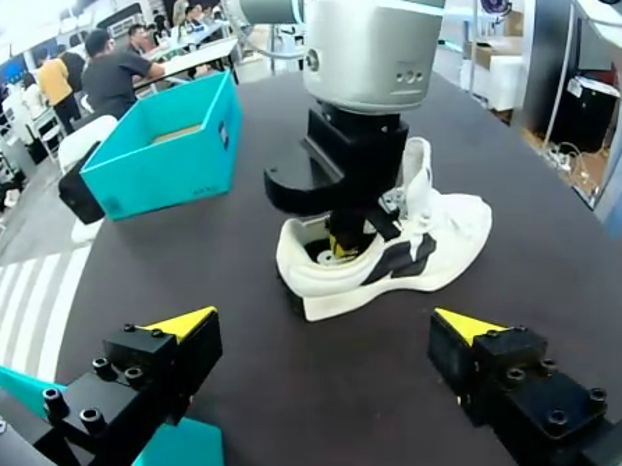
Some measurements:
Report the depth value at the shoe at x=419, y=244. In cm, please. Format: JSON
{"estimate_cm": 30.0}
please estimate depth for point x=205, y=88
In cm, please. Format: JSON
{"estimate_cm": 71.1}
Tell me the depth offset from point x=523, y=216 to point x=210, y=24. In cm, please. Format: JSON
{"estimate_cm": 302.6}
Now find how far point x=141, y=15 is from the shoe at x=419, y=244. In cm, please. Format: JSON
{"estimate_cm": 587.2}
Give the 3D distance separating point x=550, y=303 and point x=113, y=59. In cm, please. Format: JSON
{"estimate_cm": 218.4}
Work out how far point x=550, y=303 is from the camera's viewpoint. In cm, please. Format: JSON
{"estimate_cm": 28.5}
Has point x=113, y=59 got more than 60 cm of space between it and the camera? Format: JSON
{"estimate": true}
